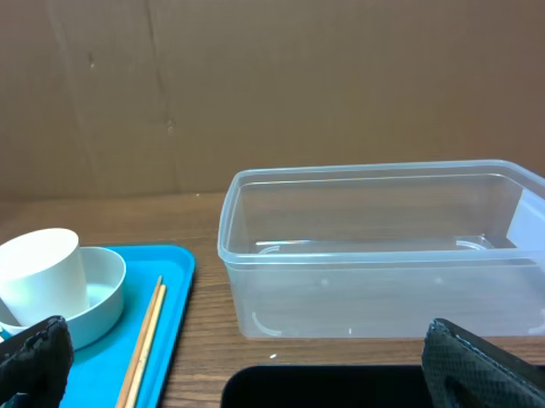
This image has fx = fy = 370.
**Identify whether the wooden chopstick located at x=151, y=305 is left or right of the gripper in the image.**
Should be left.

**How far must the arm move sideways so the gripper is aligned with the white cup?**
About 17.4 centimetres left.

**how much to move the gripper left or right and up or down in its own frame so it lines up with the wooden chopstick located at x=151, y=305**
Move 9.8 centimetres left and 18.1 centimetres down.

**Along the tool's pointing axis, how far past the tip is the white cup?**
17.5 centimetres more.

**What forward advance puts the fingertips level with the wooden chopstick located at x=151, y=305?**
22.7 centimetres along the approach axis.

